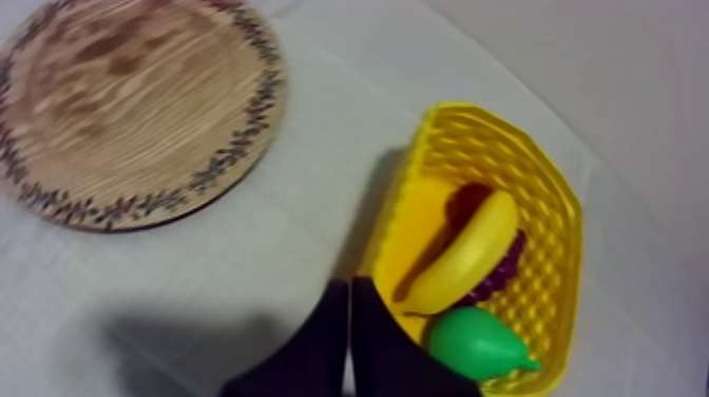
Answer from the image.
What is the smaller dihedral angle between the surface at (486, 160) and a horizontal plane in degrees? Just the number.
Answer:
84
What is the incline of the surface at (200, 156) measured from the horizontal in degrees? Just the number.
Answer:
9
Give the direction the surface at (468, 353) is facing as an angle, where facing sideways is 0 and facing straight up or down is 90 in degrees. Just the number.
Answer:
49
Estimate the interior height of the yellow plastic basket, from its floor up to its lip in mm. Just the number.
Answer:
106
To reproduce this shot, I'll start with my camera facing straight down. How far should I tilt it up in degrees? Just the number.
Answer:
31
